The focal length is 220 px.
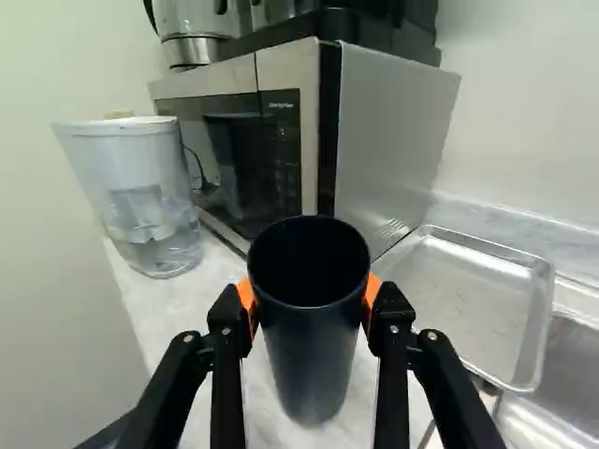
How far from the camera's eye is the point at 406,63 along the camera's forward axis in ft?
0.822

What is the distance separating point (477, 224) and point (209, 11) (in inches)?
25.79

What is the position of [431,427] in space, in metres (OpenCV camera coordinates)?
(0.119, 0.187, 0.214)

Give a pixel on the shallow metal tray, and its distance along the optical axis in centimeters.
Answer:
(468, 304), 34.2 centimeters

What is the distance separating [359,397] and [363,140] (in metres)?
0.278

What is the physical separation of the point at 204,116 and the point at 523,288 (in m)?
0.583

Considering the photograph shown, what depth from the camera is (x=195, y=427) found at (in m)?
0.220

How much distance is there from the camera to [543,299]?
0.325m

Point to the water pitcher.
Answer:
(149, 200)

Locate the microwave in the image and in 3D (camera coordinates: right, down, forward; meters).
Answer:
(281, 140), at (-0.030, -0.100, 0.233)

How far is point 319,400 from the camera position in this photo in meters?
0.165

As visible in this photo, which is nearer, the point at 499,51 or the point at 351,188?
the point at 351,188

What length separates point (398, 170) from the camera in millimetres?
333

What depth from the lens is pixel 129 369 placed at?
32.65 inches

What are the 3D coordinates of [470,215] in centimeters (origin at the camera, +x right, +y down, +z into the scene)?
(35.1, -4.6, 48.4)

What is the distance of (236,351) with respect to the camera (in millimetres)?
112

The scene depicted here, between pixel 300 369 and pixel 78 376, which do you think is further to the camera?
pixel 78 376

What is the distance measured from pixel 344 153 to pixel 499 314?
0.329 meters

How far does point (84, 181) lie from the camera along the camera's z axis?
1.046 ft

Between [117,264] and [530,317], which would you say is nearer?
[530,317]
